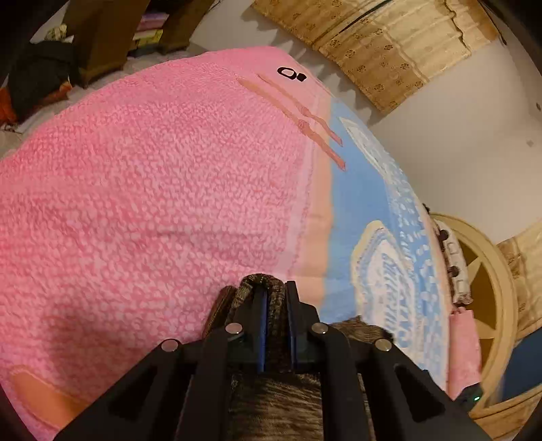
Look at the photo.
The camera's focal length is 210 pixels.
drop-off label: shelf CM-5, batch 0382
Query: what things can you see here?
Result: a pink patterned towel, dark brown cloth, black gripper, woven blinds
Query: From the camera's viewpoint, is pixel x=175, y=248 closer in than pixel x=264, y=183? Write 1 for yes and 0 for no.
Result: 1
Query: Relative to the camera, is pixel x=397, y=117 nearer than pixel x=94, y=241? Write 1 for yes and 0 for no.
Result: 0
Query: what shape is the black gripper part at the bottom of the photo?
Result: it's made of long, narrow bars that fan out from the middle.
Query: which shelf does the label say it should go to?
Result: it should go to shelf CM-5.
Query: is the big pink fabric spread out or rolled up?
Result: spread out
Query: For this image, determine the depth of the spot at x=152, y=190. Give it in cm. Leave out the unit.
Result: 13.2
